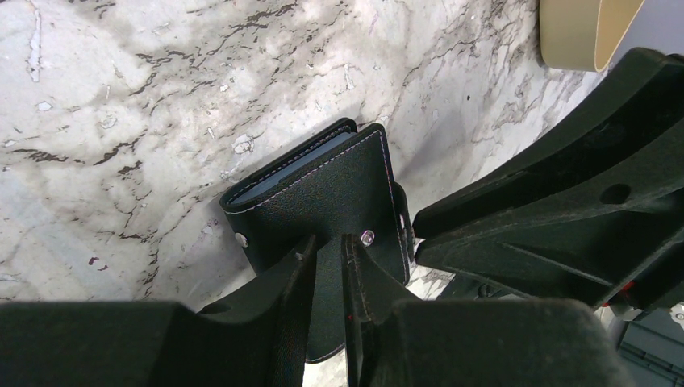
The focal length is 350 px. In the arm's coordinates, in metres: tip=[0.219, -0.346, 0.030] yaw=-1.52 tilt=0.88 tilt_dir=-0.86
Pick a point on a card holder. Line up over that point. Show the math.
Card holder: pixel (326, 193)
Going straight down, the gripper lands at: (321, 237)
Error right in the image ≈ 0.003 m
Error up in the image ≈ 0.020 m
Image right, in the arm's axes = (cos(yaw), sin(yaw)) = (cos(-1.52), sin(-1.52)) = (0.051, -0.999)
Image up, in the arm's axes = (-sin(yaw), cos(yaw)) = (0.999, 0.051)
Move = error right · image right + error up · image up = 0.003 · (0.051, -0.999) + 0.020 · (0.999, 0.051) = (0.020, -0.002) m
Goal = tip + move = (0.219, -0.346) + (0.020, -0.002) = (0.239, -0.348) m
Length of the move = √(0.020² + (-0.002)²) = 0.02010 m
Already lined up (within 0.02 m)? 0.02010 ≥ 0.02, so no
